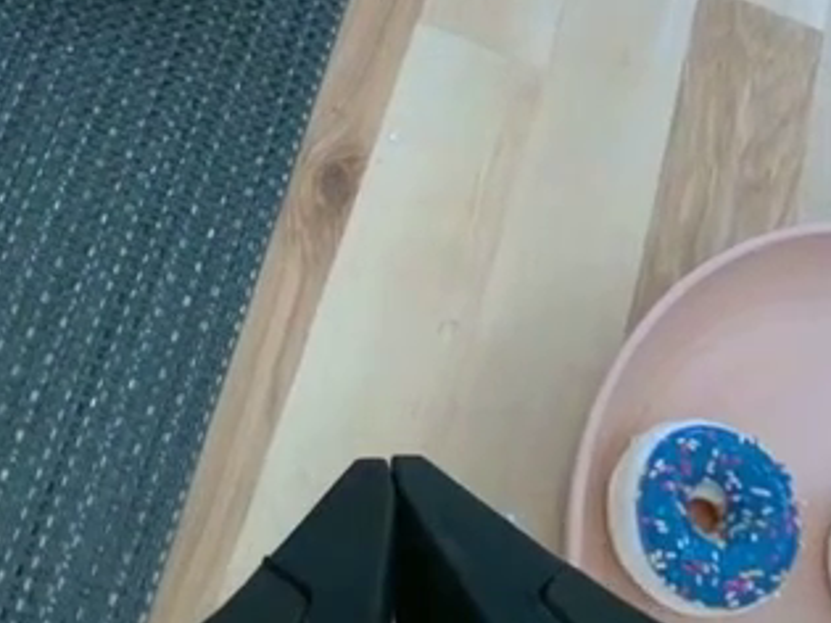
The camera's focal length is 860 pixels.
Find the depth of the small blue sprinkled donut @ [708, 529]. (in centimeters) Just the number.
21.8
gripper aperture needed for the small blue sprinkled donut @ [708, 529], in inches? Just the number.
1.9
